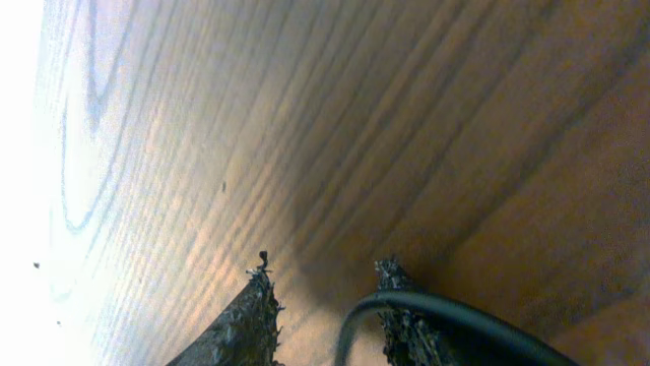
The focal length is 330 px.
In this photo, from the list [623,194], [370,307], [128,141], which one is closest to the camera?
[623,194]

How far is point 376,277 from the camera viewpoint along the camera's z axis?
0.101 m

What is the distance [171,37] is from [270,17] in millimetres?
63

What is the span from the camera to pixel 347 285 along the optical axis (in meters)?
0.107

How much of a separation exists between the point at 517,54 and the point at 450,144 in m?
0.025

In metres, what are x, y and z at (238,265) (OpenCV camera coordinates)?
(-0.035, 0.035, 0.138)

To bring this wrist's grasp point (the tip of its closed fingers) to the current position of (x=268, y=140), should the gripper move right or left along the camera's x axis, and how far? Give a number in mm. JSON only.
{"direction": "left", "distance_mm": 20}

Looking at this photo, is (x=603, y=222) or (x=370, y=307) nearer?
(x=603, y=222)

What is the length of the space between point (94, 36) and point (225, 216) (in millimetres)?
151

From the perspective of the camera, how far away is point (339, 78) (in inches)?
4.04

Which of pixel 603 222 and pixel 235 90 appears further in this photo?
pixel 235 90

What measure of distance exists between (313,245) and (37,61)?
0.283 metres

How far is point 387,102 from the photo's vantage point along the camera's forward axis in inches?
3.72

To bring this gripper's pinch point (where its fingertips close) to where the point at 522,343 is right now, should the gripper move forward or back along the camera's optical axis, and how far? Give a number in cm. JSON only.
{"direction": "back", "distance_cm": 2.1}

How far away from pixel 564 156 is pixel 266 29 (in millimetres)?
100

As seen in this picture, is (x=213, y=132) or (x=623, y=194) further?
(x=213, y=132)

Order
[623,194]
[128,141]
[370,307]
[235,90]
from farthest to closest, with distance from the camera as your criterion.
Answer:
1. [128,141]
2. [235,90]
3. [370,307]
4. [623,194]

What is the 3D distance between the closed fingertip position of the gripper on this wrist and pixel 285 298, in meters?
0.033

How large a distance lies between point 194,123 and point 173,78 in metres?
0.026

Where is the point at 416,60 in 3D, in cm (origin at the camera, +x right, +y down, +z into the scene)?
(2.6, -3.3, 8.9)

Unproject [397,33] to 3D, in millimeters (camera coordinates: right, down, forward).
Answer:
(21, -41, 91)

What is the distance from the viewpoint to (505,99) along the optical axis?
0.254 feet

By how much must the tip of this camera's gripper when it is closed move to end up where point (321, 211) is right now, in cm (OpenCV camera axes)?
(0.0, -2.5, 1.6)

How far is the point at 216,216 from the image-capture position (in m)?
0.143

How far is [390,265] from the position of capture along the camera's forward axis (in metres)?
0.096

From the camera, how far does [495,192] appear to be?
0.080 metres

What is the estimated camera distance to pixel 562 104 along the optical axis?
7.1cm
